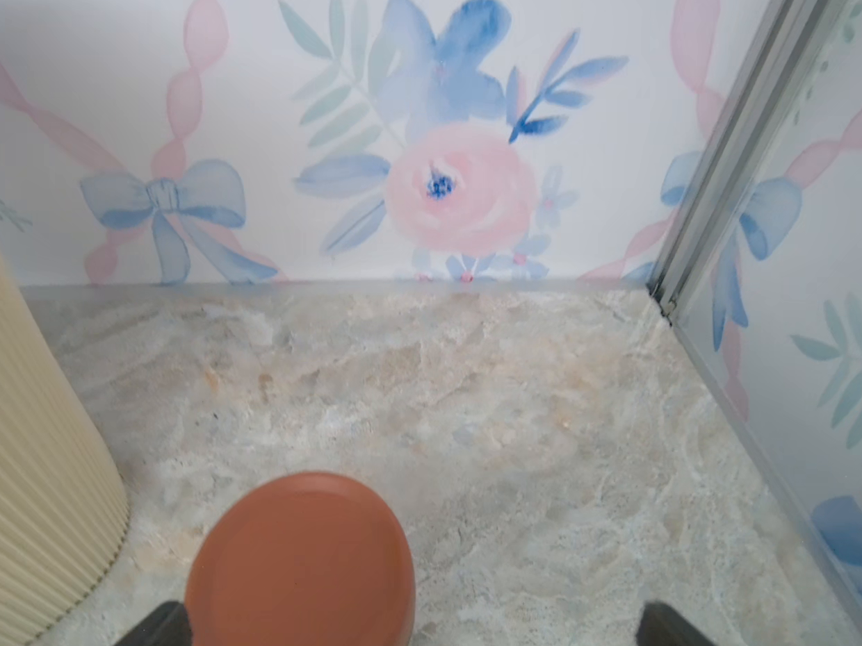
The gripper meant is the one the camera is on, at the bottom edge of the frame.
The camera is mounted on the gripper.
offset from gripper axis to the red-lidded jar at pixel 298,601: 44 mm left and 56 mm down
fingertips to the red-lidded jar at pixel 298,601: 86 mm
